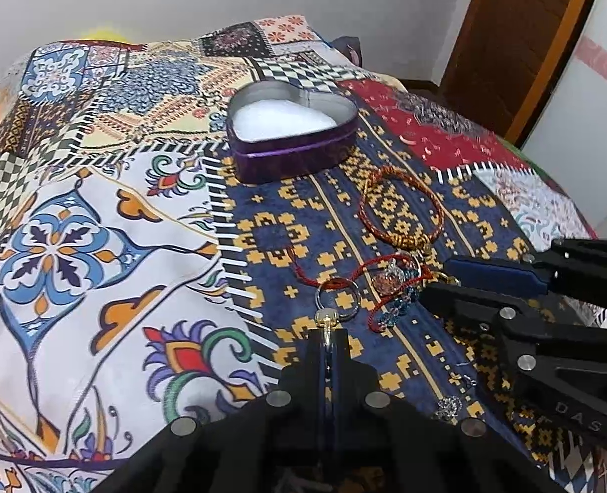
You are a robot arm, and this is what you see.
Which is the far one, pixel (530, 367) or pixel (284, 4)?
=> pixel (284, 4)
is pixel (293, 449) nearer to camera compared to pixel (107, 346)
=> yes
distance camera pixel (147, 410)
(Unit: cm) Number only.
=> 8.2
Now find how far pixel (214, 172) is from pixel (530, 367). (Unit: cm) Number only.
=> 21.3
